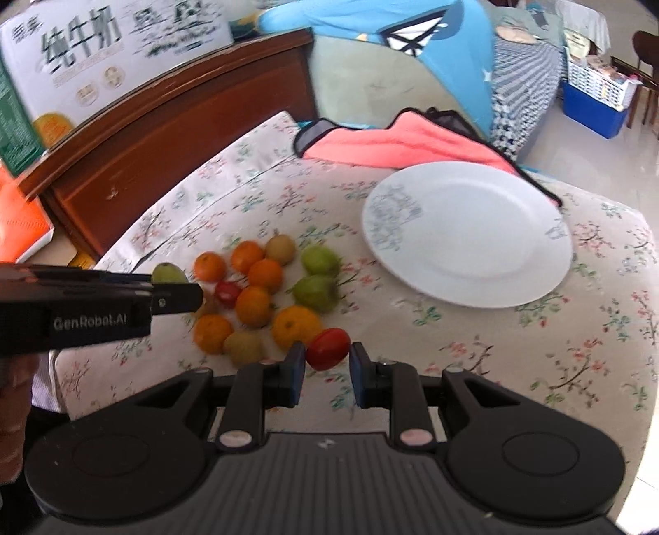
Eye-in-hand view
the surface at 260,196 camera distance (cm): 36.5
z offset the surface at 322,214 from the surface at 241,301 (cm): 8.7
distance the surface at 241,301 to the surface at 388,78 (cm): 39.1
the surface at 388,78 range from camera (cm): 38.7
